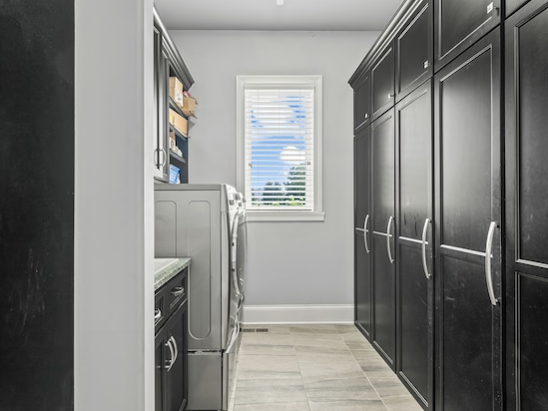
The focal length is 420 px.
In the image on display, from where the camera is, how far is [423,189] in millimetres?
2265

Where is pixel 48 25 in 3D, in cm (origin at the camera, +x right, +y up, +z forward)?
(-39, 31, 73)

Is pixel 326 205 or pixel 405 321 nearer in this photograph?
pixel 405 321

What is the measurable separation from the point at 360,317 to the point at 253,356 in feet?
3.69

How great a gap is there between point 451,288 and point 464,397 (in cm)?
45

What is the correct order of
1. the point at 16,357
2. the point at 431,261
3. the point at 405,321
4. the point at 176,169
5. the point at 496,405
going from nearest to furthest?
the point at 16,357 < the point at 496,405 < the point at 431,261 < the point at 405,321 < the point at 176,169

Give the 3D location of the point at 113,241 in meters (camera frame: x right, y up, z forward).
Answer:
(-0.32, -0.07, 0.83)

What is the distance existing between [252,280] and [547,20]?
10.9 feet

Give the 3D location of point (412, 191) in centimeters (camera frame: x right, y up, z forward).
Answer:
(79, 8, 244)

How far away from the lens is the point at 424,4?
2.23m

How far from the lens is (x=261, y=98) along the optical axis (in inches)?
164

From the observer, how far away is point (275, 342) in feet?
11.6

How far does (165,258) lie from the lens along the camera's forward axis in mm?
2359

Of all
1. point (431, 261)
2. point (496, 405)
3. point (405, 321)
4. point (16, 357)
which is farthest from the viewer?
point (405, 321)

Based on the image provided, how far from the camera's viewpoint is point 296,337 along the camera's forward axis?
3686mm

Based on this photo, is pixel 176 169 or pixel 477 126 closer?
pixel 477 126

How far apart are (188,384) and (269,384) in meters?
0.60

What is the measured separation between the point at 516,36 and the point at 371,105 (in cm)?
195

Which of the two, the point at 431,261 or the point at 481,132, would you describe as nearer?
the point at 481,132

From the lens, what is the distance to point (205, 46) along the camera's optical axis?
4.11 m

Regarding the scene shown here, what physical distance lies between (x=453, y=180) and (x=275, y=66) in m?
2.68

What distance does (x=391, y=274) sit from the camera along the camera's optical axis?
9.31ft

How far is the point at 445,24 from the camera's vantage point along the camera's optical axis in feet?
6.53
